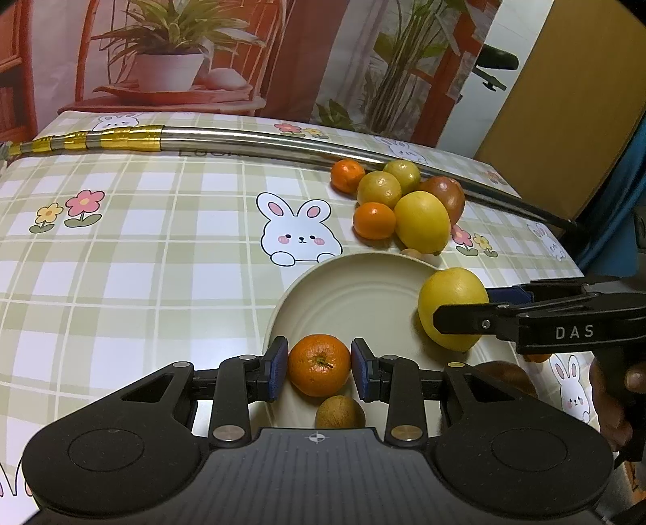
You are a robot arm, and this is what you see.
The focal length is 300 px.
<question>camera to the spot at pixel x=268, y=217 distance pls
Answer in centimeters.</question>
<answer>26.1</answer>
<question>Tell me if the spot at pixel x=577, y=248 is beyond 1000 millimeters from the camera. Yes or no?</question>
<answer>No</answer>
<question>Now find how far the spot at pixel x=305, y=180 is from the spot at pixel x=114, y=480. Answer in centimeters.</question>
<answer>31.1</answer>
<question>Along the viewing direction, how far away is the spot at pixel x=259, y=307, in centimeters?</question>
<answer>19.9</answer>
